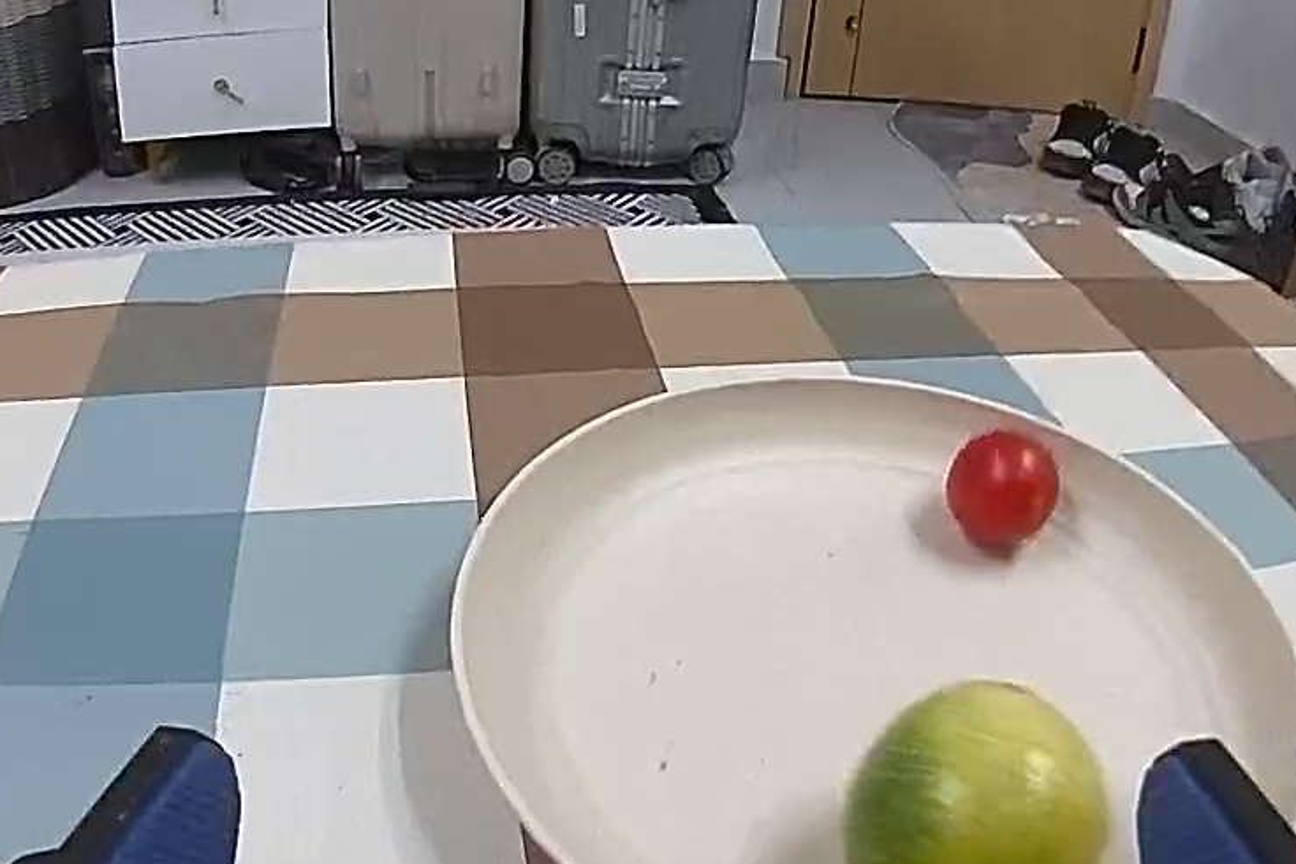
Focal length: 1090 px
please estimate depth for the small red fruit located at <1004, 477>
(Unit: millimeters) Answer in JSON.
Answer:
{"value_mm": 287}
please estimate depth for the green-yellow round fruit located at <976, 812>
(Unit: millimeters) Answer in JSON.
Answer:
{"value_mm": 163}
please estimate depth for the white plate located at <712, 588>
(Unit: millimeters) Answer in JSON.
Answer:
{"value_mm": 272}
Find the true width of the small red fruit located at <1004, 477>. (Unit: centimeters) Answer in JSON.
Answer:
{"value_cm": 3.2}
